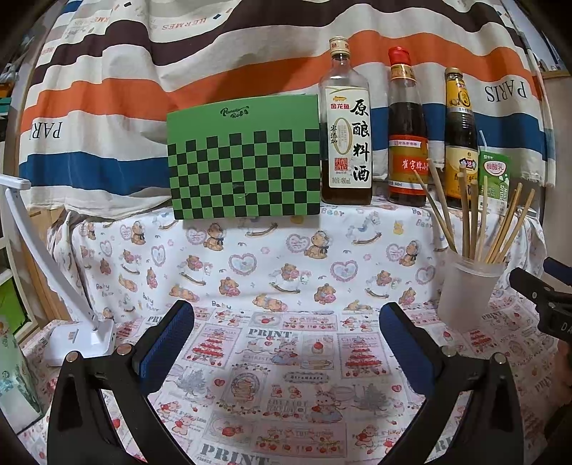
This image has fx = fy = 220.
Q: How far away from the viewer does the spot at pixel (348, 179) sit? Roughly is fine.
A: about 10 inches
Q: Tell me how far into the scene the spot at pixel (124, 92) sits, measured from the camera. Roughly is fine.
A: about 8 inches
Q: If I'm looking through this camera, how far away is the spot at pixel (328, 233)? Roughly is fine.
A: about 10 inches
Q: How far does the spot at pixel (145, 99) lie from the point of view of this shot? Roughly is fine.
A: about 9 inches
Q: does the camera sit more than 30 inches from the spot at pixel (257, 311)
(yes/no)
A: no
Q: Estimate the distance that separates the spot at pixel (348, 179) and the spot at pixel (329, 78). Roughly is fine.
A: about 6 inches
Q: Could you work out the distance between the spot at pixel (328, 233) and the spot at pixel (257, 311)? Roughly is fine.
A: about 6 inches
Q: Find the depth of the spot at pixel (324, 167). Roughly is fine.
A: about 11 inches
